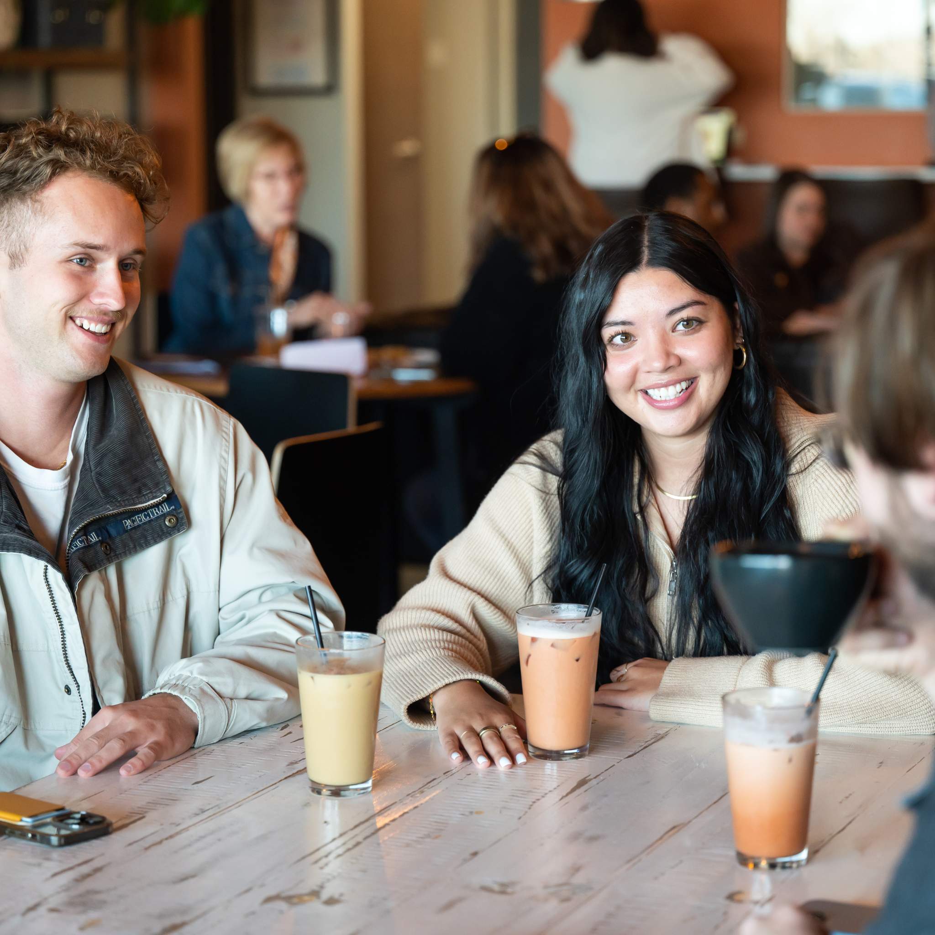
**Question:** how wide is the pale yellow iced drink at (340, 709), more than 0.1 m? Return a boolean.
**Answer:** False

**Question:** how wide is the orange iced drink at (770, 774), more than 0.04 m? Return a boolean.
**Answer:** True

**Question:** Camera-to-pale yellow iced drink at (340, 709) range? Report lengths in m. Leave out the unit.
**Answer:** 1.96

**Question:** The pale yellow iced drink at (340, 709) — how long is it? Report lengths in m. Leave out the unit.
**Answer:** 0.16

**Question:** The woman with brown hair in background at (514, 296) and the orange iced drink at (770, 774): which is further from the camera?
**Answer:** woman with brown hair in background

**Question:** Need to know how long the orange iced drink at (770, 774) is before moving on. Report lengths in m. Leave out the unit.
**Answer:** 0.16

